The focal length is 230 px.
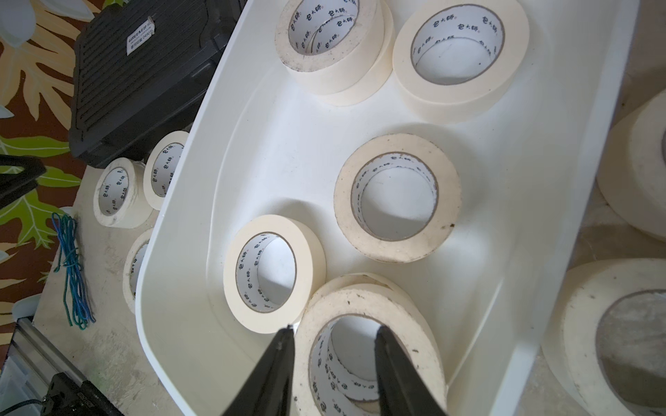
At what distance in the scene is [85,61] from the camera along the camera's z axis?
43.3 centimetres

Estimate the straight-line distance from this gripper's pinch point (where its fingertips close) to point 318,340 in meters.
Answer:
0.105

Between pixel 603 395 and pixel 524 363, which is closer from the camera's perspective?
pixel 524 363

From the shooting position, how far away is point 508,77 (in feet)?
0.666

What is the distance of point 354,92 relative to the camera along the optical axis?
0.269 m

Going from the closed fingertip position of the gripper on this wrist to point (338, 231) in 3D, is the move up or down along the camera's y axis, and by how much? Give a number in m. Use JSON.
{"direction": "up", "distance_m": 0.024}

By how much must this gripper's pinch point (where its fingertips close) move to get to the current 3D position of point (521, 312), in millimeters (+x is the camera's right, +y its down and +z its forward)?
(108, 5, 37)

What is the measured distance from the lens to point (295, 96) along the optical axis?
33.0cm

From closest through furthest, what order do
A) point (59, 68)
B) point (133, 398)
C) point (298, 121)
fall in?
1. point (298, 121)
2. point (133, 398)
3. point (59, 68)

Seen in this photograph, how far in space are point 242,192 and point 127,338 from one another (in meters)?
0.300

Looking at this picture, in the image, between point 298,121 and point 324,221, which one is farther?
point 298,121

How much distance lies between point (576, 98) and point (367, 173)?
6.27 inches

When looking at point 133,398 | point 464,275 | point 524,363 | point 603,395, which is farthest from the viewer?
point 133,398

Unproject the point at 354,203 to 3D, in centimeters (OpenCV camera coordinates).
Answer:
(2.4, -0.4, 24.2)

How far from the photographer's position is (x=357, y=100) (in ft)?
0.935

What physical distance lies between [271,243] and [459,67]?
0.289 meters

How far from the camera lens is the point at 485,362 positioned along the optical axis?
0.497ft

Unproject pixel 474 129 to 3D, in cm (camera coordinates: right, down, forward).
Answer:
(14.6, -7.4, 23.9)

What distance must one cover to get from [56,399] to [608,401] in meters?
0.694

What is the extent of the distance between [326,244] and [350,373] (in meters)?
0.125

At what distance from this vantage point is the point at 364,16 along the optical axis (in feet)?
0.730

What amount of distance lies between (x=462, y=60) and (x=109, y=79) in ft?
1.732

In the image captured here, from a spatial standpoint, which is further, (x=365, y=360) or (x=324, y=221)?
(x=324, y=221)

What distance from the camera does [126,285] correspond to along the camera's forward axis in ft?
1.110

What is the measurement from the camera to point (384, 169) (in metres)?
0.263

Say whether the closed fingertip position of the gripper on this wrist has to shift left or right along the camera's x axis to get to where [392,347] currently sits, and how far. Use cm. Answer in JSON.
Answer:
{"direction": "right", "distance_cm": 2.1}

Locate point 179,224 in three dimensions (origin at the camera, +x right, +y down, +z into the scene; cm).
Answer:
(-17.4, 1.9, 26.7)
